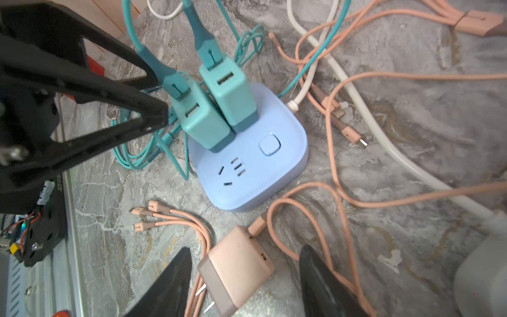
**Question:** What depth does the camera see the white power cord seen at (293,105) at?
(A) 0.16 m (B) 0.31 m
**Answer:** A

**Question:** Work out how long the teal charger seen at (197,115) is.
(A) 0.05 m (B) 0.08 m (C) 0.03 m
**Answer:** A

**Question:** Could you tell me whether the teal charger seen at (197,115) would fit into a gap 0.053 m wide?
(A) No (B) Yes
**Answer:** B

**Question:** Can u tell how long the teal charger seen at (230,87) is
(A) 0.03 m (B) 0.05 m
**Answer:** B

